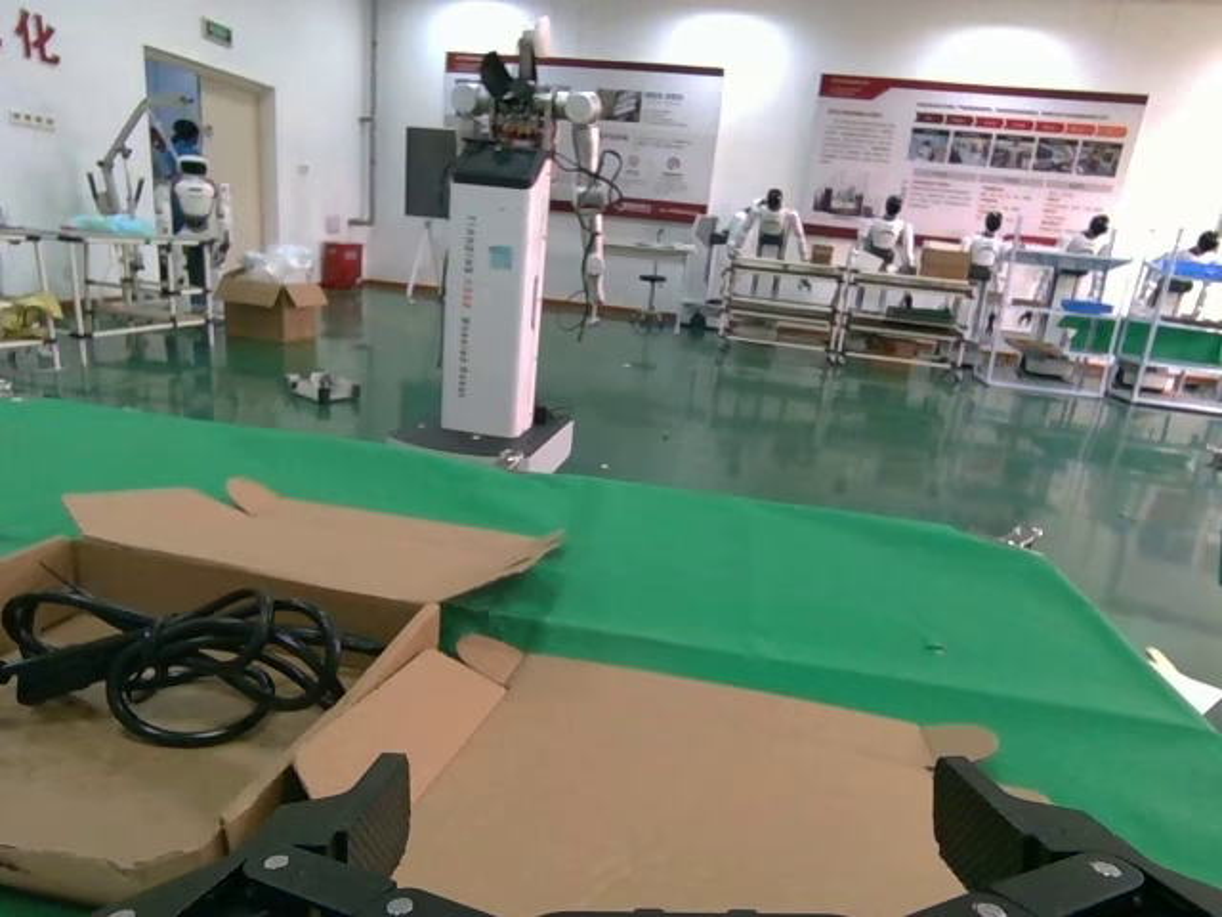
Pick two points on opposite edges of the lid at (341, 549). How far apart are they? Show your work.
Real size ≈ 29.9 cm
Opposite edges: (71, 512), (510, 573)
Size in the image = √((510 - 71)² + (573 - 512)²) = 443 px
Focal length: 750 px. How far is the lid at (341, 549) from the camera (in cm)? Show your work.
Distance from the camera = focal length · real size / size in the image = 750 · 29.9 / 443 = 50.6 cm
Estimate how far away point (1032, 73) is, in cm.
573.0
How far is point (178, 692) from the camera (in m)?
0.408
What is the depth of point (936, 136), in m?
5.927
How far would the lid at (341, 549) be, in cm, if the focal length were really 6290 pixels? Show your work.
Distance from the camera = focal length · real size / size in the image = 6290 · 29.9 / 443 = 424.5 cm
